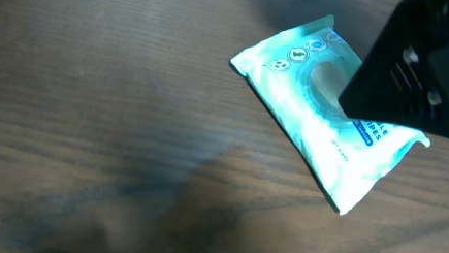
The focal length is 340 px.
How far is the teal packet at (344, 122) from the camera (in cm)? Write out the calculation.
Real size ≈ 12.1 cm
Edge pixels: (280, 33), (384, 176)
Size in the image = √((384 - 280)² + (176 - 33)²) = 177 px
Depth = focal length · real size / size in the image = 340 · 12.1 / 177 = 23.2 cm
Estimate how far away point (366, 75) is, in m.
0.169
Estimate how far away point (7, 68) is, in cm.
20.3
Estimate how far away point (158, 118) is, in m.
0.214
